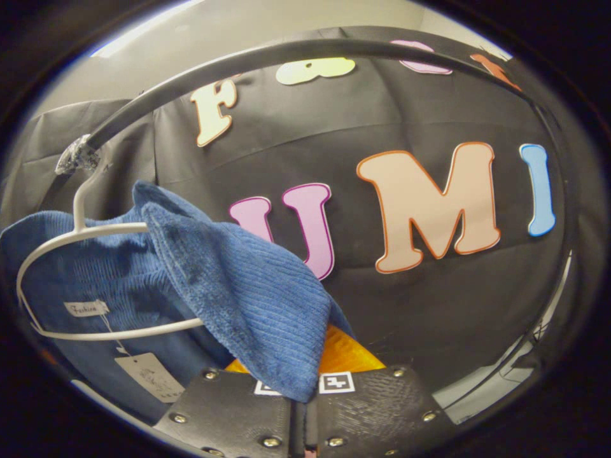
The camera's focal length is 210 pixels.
Along the camera's viewing axis, pixel (254, 112) is 49.1 centimeters out.
Along the camera's viewing axis, pixel (381, 340) is 49.0 centimeters out.
Along the camera's viewing axis, pixel (358, 312) is 50.2 centimeters out.
